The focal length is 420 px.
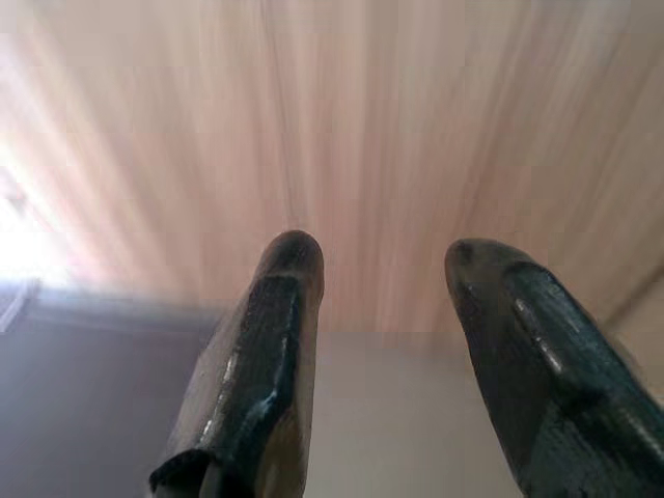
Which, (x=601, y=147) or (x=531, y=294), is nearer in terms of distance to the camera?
(x=531, y=294)

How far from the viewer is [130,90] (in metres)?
0.550

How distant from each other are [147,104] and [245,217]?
0.230 meters

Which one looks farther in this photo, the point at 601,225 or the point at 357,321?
the point at 357,321

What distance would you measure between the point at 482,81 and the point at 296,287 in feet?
1.521

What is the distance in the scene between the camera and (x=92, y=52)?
51.7 centimetres

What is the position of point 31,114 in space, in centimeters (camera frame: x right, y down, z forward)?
(-45.5, -19.6, 62.3)

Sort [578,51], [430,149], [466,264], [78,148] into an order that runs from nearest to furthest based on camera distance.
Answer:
[466,264], [578,51], [430,149], [78,148]

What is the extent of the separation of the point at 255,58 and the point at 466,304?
0.473 meters

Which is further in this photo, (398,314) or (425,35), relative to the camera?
(398,314)

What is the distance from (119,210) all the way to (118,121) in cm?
22.7

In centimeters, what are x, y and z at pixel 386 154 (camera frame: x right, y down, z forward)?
(7.1, -12.0, 55.3)

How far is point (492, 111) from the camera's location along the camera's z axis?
482 millimetres

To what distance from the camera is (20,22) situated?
505mm

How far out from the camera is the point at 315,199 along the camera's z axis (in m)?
0.641

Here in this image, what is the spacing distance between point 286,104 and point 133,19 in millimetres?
195

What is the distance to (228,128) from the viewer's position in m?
0.566

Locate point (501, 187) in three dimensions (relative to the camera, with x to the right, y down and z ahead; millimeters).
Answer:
(227, -77, 560)

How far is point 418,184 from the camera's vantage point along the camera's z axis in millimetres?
582

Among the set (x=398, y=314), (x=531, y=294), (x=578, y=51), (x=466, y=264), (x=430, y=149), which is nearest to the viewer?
(x=531, y=294)

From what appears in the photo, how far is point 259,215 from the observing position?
698mm

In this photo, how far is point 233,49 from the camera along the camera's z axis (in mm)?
478

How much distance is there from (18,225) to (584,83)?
1.031 metres
